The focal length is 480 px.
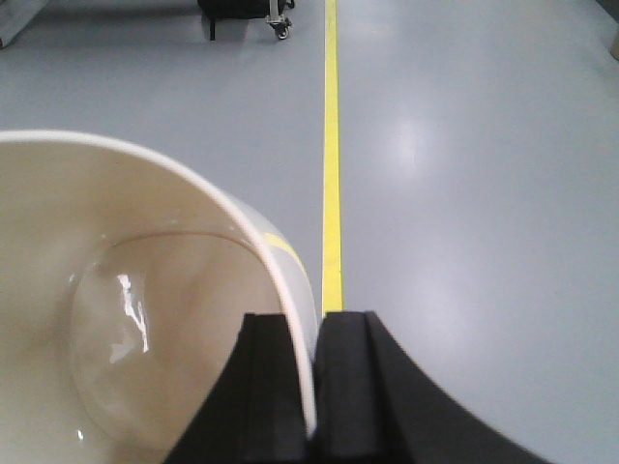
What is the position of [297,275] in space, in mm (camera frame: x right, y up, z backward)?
(-3, -16, -129)

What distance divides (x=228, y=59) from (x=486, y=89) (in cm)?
117.9

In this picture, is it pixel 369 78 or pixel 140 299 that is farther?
pixel 369 78

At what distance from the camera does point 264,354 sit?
0.099 m

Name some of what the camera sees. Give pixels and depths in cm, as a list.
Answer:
- white bin (117,291): 18.8 cm

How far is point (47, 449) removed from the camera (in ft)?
0.543

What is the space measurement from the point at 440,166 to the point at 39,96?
1919mm

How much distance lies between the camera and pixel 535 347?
141.5cm

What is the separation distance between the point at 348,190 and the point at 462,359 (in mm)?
1106

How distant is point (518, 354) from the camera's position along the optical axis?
4.315 feet

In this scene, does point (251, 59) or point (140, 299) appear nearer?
point (140, 299)

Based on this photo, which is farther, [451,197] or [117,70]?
[117,70]

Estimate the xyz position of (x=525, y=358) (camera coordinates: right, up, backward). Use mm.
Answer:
(576, -378, -1285)

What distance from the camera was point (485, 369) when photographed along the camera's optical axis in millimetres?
1503

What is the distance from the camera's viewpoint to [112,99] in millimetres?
1965

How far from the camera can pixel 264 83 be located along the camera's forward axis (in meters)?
2.032

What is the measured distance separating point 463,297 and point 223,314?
1126 millimetres

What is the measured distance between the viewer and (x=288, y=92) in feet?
6.423
